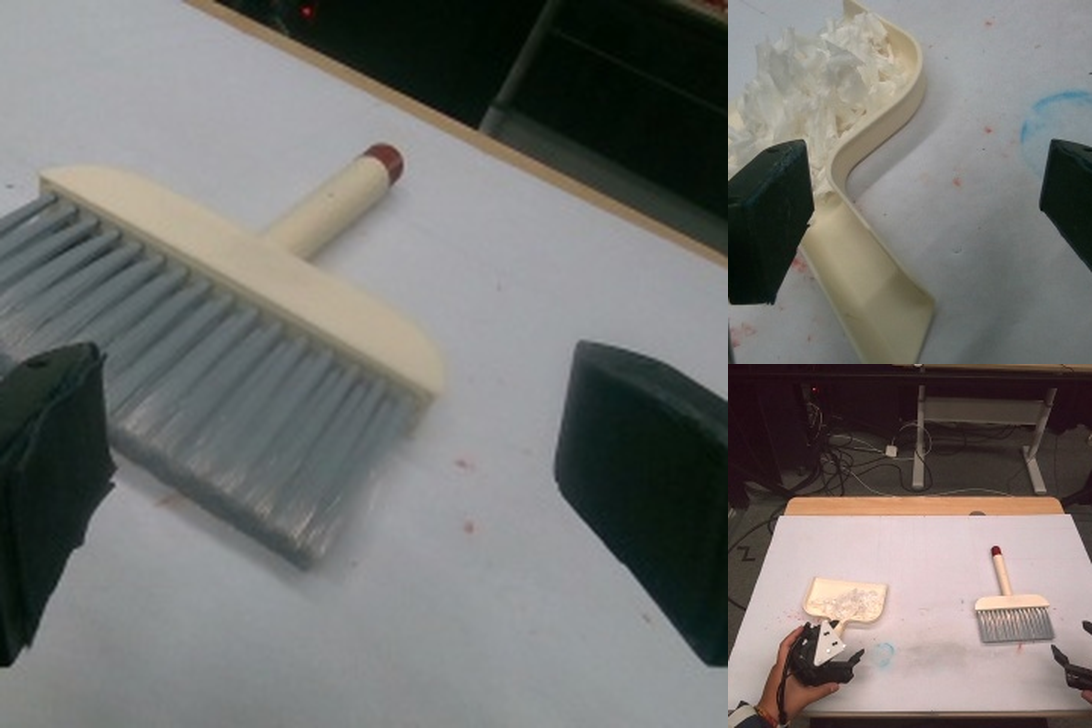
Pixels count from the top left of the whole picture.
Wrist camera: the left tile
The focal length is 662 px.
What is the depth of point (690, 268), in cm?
40.1
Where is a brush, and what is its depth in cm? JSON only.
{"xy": [201, 326], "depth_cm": 21.0}
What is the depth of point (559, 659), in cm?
17.7
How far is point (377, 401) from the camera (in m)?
0.208
